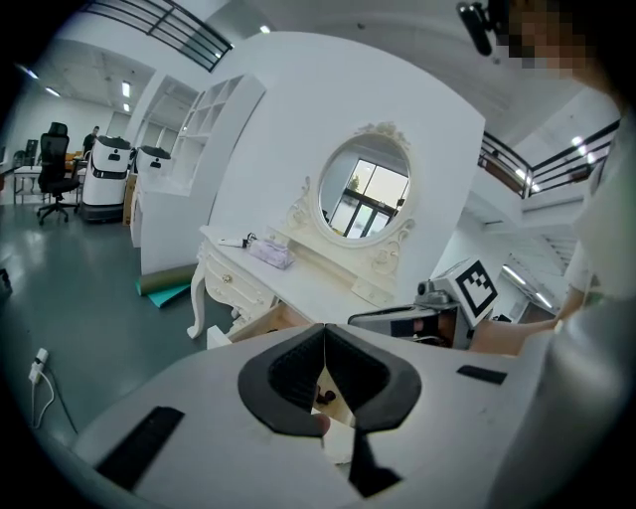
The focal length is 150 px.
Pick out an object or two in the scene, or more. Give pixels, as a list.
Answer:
- oval mirror (362,199)

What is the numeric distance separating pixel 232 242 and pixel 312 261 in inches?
15.26

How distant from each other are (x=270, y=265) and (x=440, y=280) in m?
0.507

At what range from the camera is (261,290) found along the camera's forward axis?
0.468 metres

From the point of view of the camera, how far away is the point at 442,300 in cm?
14.6

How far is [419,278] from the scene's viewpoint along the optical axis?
25.87 inches

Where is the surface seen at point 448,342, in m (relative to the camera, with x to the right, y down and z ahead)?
(0.151, 0.104, 0.128)

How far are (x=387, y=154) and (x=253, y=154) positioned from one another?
0.938 m

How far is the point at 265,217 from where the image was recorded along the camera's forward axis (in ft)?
3.109

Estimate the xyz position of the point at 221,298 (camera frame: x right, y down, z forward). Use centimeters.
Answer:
(-40.6, 18.6, 53.7)

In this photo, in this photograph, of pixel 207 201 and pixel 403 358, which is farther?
pixel 207 201

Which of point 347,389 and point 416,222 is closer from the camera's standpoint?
point 347,389

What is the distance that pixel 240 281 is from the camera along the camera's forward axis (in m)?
0.495

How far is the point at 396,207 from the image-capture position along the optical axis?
0.695 metres

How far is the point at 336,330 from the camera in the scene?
0.094 meters

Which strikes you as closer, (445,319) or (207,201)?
(445,319)

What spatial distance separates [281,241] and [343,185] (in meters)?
0.449

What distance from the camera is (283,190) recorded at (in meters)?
0.882
